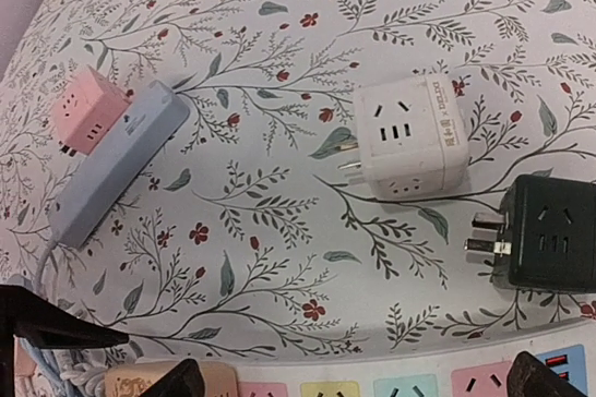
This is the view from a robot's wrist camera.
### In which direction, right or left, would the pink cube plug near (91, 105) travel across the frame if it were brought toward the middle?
right

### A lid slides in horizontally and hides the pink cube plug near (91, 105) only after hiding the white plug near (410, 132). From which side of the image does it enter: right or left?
right

